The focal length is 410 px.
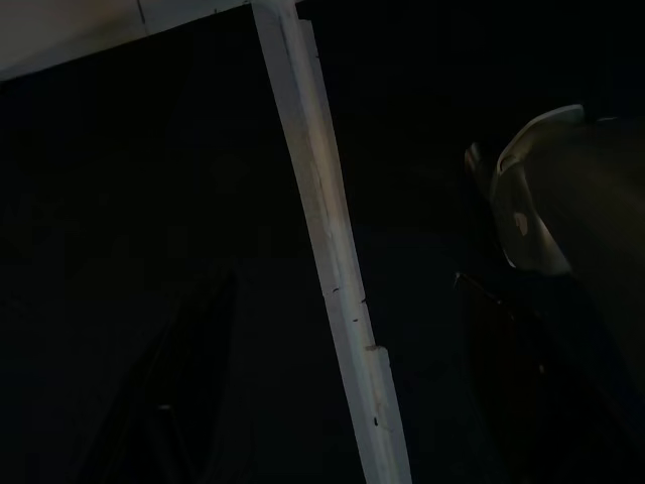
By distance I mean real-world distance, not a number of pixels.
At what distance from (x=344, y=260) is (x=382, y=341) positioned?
124 mm

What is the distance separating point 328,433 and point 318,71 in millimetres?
497

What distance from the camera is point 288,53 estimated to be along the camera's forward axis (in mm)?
492

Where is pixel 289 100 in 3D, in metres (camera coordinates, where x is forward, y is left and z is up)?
(0.504, 0.044, 0.176)

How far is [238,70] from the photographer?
1.651ft

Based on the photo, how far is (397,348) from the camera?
557 millimetres

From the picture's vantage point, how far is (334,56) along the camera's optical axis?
489 millimetres

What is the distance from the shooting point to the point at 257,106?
509 mm

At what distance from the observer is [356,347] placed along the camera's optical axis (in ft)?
1.853

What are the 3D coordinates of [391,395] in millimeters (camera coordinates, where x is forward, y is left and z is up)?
(577, -93, -214)

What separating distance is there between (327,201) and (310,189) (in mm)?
26

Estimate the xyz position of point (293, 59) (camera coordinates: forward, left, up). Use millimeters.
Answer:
(493, 38, 222)

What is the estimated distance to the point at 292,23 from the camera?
484mm

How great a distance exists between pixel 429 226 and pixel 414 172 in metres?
0.070

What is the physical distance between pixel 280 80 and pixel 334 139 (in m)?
0.097

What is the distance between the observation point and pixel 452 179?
1.642 ft

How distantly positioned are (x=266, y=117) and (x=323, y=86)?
0.260 feet

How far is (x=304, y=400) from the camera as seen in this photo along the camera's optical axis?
58.8 cm
